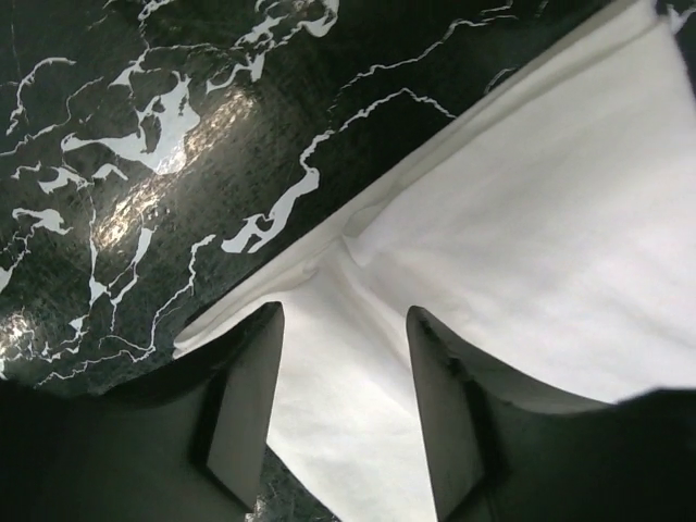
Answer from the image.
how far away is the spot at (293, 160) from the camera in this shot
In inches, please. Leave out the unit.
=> 6.8
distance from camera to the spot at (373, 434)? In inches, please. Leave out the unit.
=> 8.3
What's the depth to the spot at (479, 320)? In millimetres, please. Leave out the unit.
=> 193
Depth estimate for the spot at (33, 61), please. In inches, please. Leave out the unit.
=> 6.3
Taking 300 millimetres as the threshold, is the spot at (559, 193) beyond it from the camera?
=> no
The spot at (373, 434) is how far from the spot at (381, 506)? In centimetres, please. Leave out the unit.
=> 4.6
